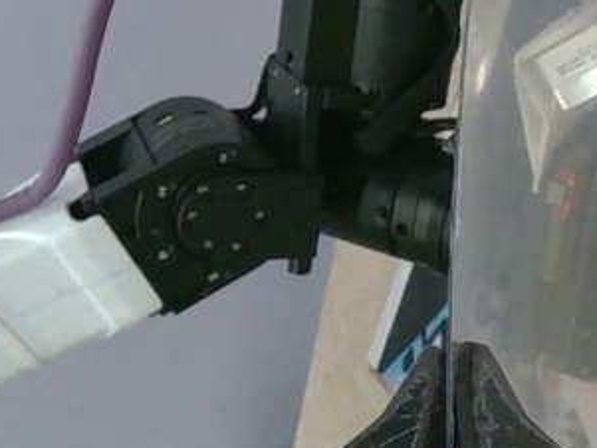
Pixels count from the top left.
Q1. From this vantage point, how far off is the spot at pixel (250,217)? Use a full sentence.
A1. Along the camera's viewing axis, the spot at pixel (250,217) is 34.2cm out.

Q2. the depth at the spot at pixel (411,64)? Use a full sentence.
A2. In camera coordinates, the spot at pixel (411,64) has a depth of 34.4cm.

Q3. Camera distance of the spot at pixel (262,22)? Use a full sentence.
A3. The estimated depth of the spot at pixel (262,22) from the camera is 77.2cm.

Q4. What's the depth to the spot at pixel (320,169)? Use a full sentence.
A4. From the viewpoint of this photo, the spot at pixel (320,169) is 36.0cm away.

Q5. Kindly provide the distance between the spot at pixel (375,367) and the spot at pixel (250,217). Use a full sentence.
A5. The spot at pixel (250,217) lies at a distance from the spot at pixel (375,367) of about 33.9cm.

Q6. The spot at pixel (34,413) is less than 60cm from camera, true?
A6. No

